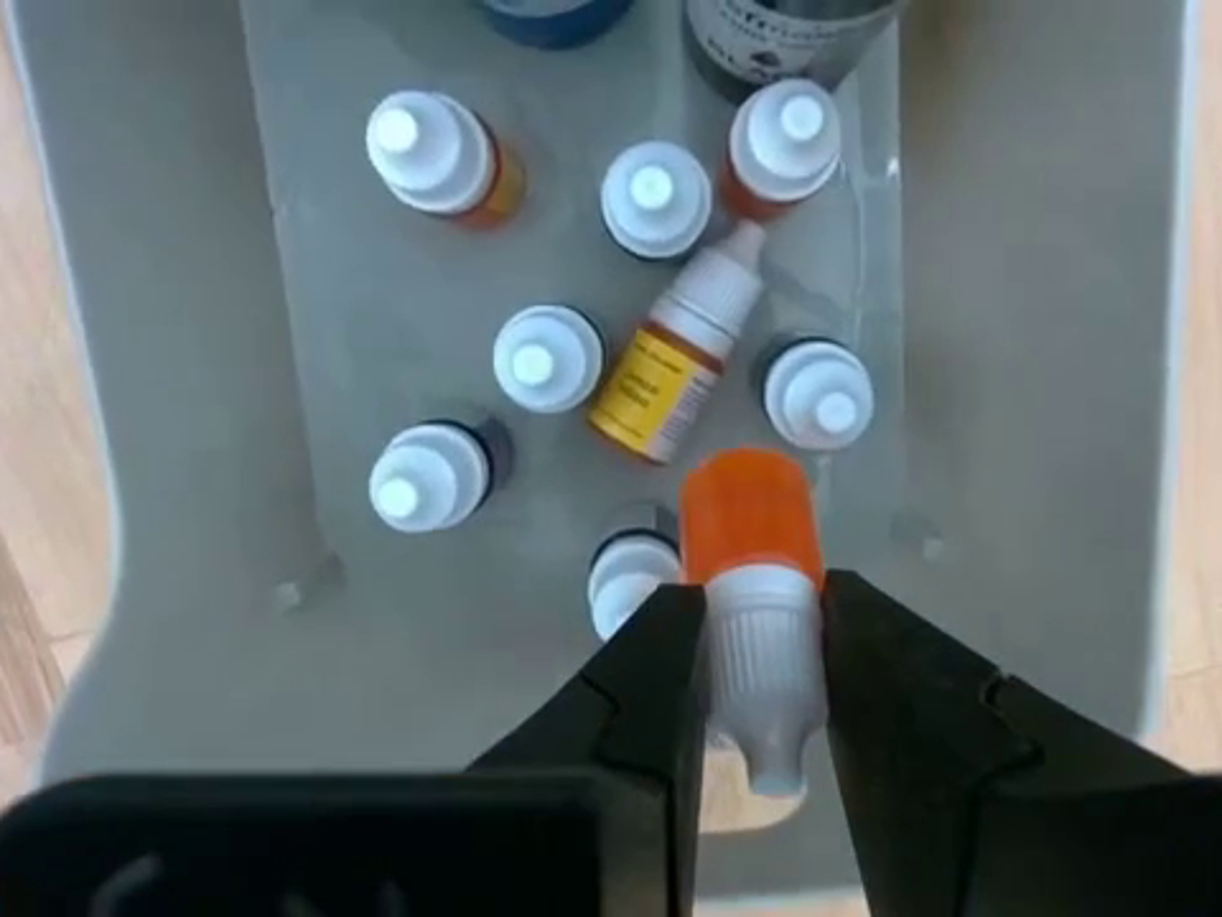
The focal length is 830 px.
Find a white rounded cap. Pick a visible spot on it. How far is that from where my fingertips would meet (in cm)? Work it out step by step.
Where the fingertips would meet: at (762, 603), depth ≈ 10.9 cm
White rounded cap: at (551, 345), depth ≈ 12.6 cm
Ahead = object depth - fingertip depth = 12.6 - 10.9 = 1.7 cm
Right of the fingertips ≈ -3.0 cm
Down from the fingertips ≈ -3.6 cm
Straight-line distance = √(ahead² + right² + down²) = √(1.7² + (-3.0)² + (-3.6)²) = 5.0 cm
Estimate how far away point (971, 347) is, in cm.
14.0
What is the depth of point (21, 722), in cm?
18.3
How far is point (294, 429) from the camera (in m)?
0.164
